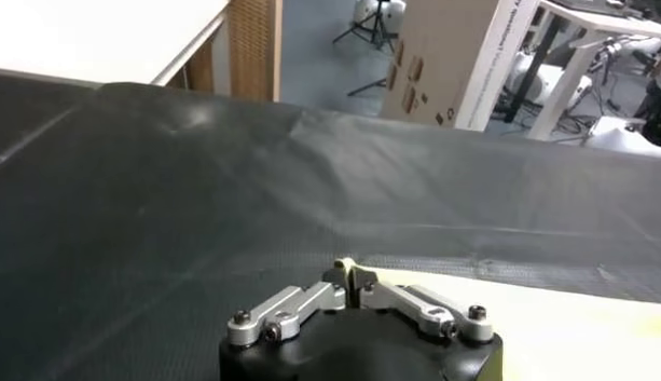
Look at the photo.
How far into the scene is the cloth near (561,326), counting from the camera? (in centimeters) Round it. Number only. 25
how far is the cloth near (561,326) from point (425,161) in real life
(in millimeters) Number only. 177
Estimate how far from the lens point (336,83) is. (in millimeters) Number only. 2481
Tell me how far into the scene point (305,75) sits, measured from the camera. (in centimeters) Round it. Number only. 252
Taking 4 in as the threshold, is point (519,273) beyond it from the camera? yes
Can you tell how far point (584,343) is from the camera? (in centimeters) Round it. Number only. 24
